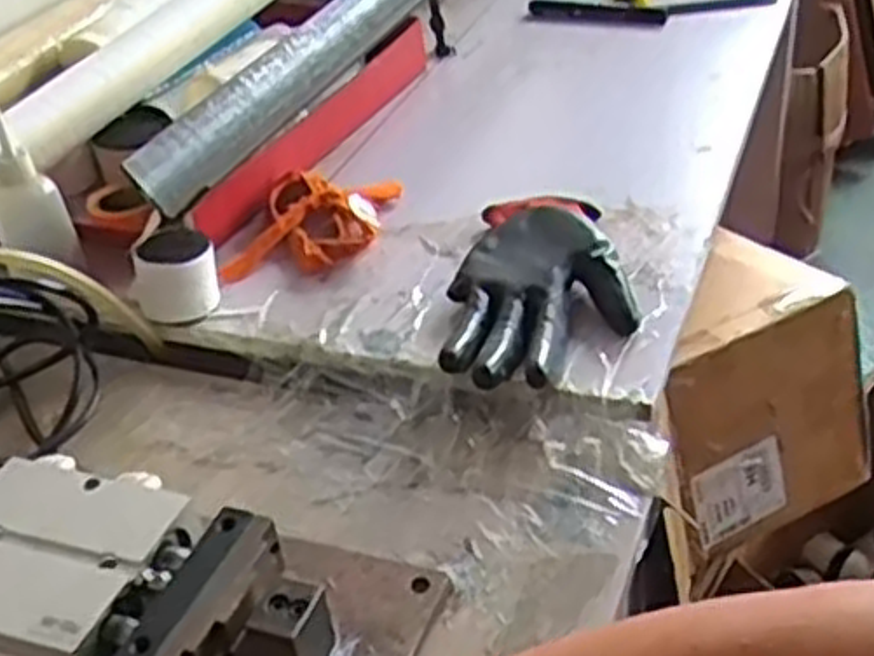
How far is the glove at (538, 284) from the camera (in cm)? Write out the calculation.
Edges: (446, 295), (633, 295)
Actual span: about 12.1 cm
Apparent span = 633 - 446 = 187 px
Focal length: about 1090 px
Depth = focal length * actual span / apparent span = 1090 * 12.1 / 187 = 70.5 cm
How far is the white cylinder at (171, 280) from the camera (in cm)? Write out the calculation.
Edges: (175, 225), (175, 325)
Actual span: about 6.5 cm
Apparent span = 325 - 225 = 100 px
Depth = focal length * actual span / apparent span = 1090 * 6.5 / 100 = 70.8 cm
